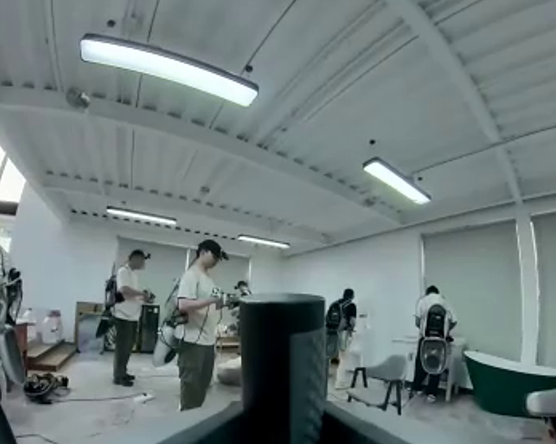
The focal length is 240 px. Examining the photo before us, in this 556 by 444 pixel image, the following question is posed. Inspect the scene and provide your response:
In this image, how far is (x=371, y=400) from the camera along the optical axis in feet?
4.996

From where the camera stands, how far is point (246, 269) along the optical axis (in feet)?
18.478

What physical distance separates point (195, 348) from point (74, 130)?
2.741 metres

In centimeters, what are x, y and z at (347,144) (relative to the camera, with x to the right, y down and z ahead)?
(72.6, -84.1, 257.4)

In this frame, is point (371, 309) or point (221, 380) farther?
point (371, 309)

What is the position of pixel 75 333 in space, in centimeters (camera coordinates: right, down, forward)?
(-399.6, 192.9, 356.2)

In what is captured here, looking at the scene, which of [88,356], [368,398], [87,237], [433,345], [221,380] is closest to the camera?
[368,398]

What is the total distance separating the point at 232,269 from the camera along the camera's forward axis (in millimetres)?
5502

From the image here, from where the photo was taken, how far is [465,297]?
2972mm

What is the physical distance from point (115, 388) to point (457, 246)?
17.428 feet

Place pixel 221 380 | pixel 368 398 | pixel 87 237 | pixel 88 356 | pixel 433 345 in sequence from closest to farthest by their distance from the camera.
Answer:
pixel 368 398
pixel 433 345
pixel 221 380
pixel 88 356
pixel 87 237

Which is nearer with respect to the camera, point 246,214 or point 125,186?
point 125,186

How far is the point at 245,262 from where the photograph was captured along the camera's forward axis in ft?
18.431

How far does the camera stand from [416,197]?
8.995 ft

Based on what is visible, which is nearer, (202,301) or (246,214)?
(202,301)

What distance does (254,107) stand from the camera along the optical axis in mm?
2207

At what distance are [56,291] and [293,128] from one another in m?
5.169

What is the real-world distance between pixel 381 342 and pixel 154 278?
4.785 meters

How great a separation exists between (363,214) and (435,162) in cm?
180.7

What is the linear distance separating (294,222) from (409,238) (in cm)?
221.2

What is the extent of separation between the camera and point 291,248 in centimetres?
598.3

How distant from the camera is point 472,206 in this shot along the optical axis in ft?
9.945

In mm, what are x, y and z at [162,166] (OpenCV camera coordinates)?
(-1550, -795, 3186)
